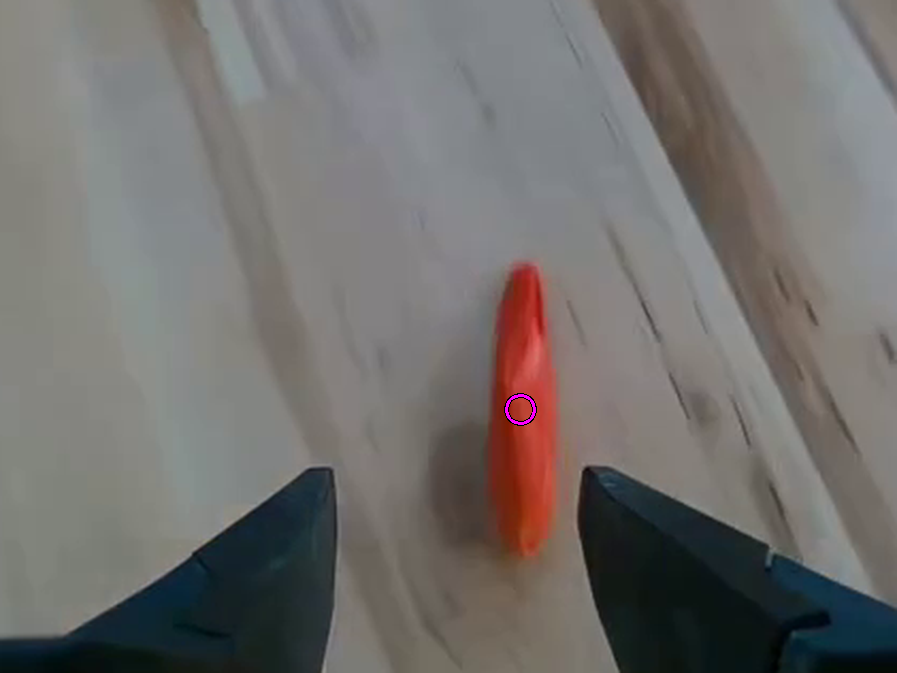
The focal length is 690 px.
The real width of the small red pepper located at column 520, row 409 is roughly 1.3 centimetres.
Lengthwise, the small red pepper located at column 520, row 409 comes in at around 6.1 centimetres.
